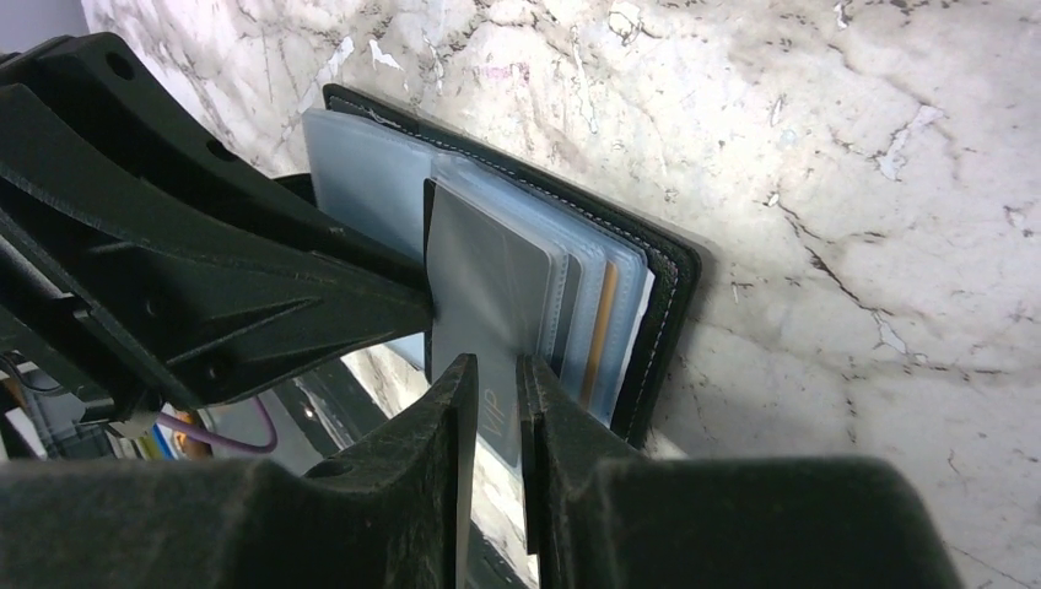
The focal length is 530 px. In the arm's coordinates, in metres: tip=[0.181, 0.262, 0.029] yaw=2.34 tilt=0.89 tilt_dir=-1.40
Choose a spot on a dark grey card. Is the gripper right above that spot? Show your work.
Dark grey card: at (489, 269)
Where the gripper would land: (549, 338)
Offset right in the picture ≈ -0.010 m
Offset up in the picture ≈ 0.024 m
Picture right, in the arm's axes = (cos(yaw), sin(yaw)) = (cos(2.34), sin(2.34)) = (-0.696, 0.718)
Picture up, in the arm's axes = (-sin(yaw), cos(yaw)) = (-0.718, -0.696)
Move = offset right × picture right + offset up × picture up = -0.010 × (-0.696, 0.718) + 0.024 × (-0.718, -0.696) = (-0.010, -0.024) m
New position = tip + move = (0.181, 0.262) + (-0.010, -0.024) = (0.171, 0.238) m
Length of the move = √((-0.010)² + (-0.024)²) = 0.026 m
Lined up (within 0.02 m)? 0.026 ≥ 0.02, so no
